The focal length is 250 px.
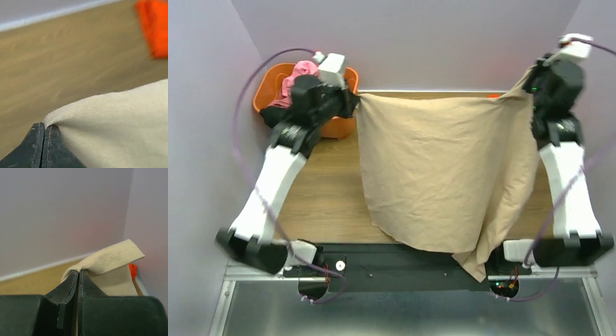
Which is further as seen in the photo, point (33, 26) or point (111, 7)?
point (111, 7)

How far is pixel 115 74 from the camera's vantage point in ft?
2.203

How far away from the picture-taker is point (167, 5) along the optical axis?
789 mm

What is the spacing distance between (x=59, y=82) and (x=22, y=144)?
0.515 metres

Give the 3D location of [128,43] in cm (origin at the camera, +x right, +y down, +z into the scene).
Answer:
(12.5, -11.5, 74.1)

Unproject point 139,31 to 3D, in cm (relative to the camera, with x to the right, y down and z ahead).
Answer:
(16.2, -15.6, 77.9)

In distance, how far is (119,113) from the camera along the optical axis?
16.1 cm

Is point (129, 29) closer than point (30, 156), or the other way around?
point (30, 156)

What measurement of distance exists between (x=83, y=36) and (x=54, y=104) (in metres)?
0.233

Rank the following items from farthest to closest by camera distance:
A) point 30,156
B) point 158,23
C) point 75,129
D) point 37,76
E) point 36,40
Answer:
point 158,23, point 36,40, point 37,76, point 75,129, point 30,156

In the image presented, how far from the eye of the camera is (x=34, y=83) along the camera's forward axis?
59.8 cm

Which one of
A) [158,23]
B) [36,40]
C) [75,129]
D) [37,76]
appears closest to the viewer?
[75,129]

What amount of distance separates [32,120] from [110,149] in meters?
0.400

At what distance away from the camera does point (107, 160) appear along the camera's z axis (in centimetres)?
17.0

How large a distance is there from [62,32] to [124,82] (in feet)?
0.723

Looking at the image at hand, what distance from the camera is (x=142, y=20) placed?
79.5 centimetres

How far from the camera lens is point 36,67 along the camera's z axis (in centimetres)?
62.4

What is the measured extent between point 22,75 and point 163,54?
0.393 m

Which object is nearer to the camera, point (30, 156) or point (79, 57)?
point (30, 156)

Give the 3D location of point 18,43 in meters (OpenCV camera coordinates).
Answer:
(-0.171, -0.105, 0.650)

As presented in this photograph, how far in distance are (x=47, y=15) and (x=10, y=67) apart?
0.684 ft

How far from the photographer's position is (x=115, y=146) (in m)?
0.172

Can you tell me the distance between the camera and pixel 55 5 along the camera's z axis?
0.719 metres
